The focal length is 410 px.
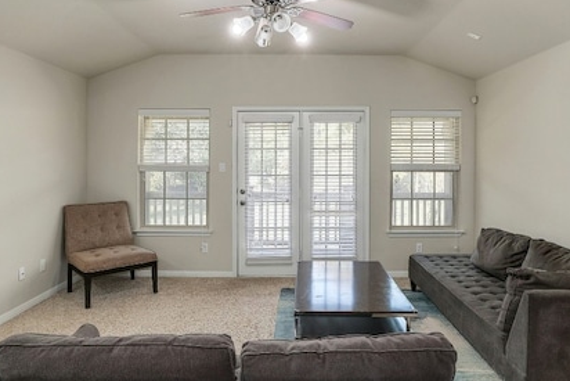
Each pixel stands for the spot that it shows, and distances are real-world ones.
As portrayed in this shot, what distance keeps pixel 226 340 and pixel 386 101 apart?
4.18m

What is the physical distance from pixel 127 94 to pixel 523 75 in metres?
4.35

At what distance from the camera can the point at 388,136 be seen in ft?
16.4

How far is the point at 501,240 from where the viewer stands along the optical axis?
3727 mm

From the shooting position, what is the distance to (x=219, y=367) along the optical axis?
1.31 m

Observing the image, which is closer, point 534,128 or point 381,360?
point 381,360

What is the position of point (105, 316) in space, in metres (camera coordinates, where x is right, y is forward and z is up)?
(-1.63, 3.76, -1.15)

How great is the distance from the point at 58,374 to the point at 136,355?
9.6 inches

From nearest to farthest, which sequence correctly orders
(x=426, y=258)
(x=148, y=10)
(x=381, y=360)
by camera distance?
(x=381, y=360), (x=148, y=10), (x=426, y=258)

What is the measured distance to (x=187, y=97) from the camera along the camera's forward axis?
16.5ft

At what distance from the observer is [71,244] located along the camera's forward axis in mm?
4459

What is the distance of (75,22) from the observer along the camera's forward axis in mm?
3661

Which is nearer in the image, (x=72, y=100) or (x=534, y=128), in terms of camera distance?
(x=534, y=128)

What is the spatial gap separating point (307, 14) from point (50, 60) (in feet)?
9.45

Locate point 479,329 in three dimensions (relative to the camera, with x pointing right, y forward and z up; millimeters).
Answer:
(1294, 2674, -921)

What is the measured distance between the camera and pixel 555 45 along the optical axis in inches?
134

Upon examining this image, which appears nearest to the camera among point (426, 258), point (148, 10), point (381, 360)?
point (381, 360)

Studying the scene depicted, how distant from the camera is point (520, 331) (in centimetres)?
218

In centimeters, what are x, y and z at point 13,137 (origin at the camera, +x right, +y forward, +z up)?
(-246, 380, 47)

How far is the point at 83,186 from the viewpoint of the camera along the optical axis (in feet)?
16.6

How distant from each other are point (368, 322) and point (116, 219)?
3.34 m

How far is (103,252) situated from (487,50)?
14.5 ft

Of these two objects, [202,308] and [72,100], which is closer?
[202,308]
